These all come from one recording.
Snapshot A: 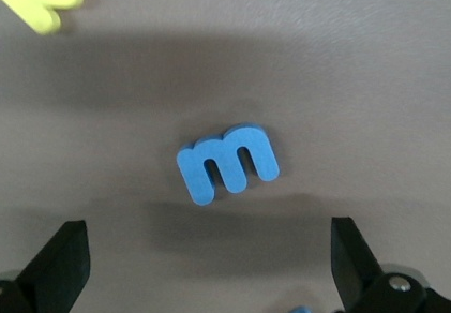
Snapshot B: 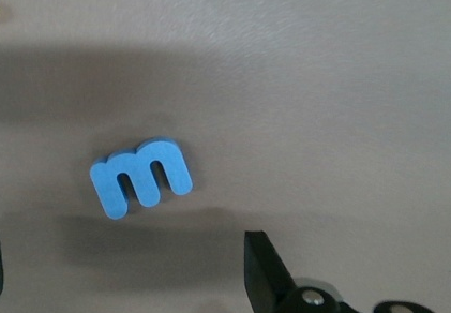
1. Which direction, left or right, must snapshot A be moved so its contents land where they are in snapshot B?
left
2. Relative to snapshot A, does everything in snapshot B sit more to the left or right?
left
